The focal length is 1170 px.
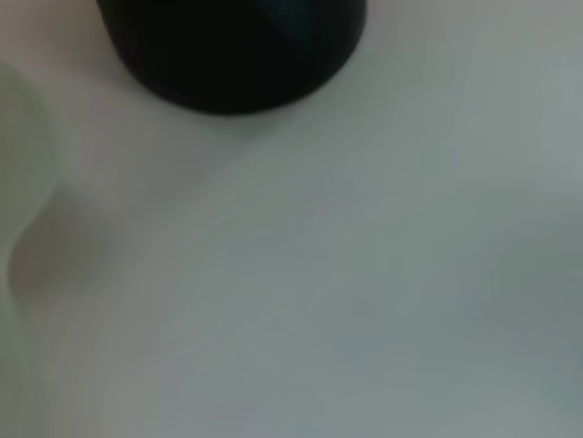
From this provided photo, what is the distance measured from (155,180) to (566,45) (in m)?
0.131

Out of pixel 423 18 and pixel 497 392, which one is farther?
pixel 423 18

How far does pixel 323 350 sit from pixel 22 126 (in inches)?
3.78

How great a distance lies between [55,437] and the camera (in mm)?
312

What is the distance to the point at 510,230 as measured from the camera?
1.077 feet

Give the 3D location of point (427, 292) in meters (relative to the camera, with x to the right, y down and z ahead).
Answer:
(0.037, 0.020, 0.322)

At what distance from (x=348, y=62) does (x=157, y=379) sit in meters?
0.113

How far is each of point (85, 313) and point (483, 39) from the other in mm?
145

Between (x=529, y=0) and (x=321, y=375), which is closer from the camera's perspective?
(x=321, y=375)

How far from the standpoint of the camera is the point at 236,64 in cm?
33.2

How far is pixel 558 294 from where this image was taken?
1.042ft

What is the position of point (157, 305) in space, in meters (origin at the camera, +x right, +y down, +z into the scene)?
(-0.037, 0.024, 0.327)

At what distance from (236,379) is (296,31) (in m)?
0.097

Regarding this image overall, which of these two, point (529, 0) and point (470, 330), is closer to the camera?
point (470, 330)

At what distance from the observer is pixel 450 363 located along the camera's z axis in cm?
31.1

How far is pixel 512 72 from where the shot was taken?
13.95 inches

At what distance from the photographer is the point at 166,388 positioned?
316 millimetres

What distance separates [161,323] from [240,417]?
36 mm

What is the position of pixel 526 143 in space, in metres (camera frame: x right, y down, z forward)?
(0.069, -0.022, 0.342)

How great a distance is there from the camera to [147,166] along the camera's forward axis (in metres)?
0.350

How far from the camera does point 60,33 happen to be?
374 mm
